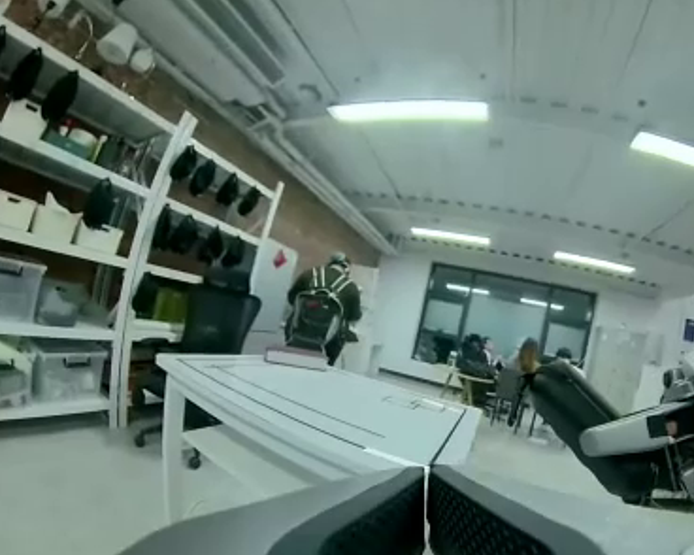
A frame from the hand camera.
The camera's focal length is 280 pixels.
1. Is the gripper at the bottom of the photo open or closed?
Closed, or very nearly so
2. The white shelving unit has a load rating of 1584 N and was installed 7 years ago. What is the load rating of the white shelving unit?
1584 N
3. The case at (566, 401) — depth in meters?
The case at (566, 401) appears at a camera distance of 0.19 m.
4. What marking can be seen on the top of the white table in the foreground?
It has thin dark lines drawn across its white surface.
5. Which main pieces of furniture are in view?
Shelves, tables and chairs
